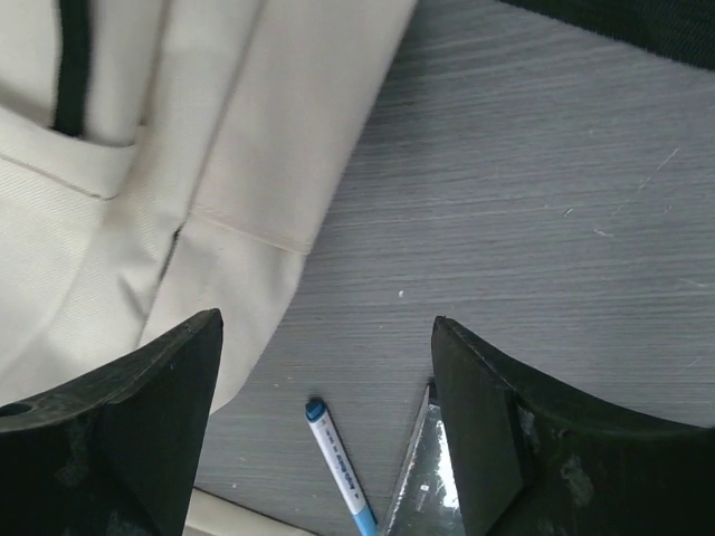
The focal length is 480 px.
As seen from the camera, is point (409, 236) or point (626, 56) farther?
point (409, 236)

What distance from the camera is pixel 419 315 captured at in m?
0.254

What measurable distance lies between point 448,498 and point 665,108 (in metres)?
0.232

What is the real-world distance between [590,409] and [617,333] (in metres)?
0.187

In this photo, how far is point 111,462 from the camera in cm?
7.5

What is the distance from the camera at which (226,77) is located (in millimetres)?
157

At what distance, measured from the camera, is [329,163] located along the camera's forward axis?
0.574 ft

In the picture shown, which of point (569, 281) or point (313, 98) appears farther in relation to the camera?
point (569, 281)

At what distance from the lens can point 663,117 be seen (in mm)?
194

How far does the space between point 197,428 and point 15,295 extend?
0.130 meters

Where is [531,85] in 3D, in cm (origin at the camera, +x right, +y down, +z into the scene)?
(6.9, -7.3, 19.5)

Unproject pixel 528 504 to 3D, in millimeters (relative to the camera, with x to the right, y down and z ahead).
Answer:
(27, 38, 78)

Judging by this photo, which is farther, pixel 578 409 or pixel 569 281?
pixel 569 281

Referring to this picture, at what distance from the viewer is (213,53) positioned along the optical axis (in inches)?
5.96

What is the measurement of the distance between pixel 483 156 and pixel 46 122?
0.165 m

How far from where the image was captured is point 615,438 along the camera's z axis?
0.178 ft

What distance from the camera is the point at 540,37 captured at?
18.7 cm

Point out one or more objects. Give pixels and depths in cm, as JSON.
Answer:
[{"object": "bag", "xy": [25, 222], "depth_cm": 18.6}]
